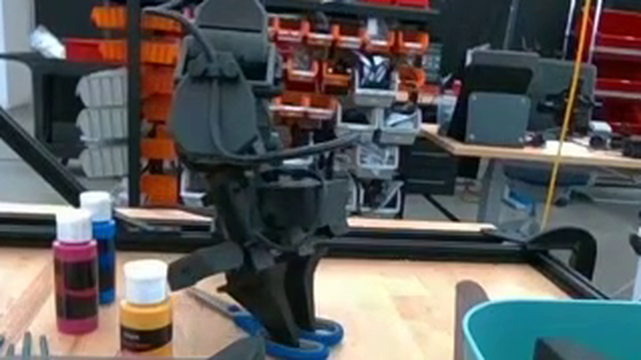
the spot at pixel (47, 55) distance to camera	14.0 ft.
the spot at pixel (79, 358) range from camera	1.1 ft.
range the spot at pixel (499, 206) to the spot at pixel (47, 55)	10.0 ft.
the spot at pixel (316, 43) range from camera	7.7 ft.
the spot at pixel (499, 206) depth from viewpoint	9.4 ft.
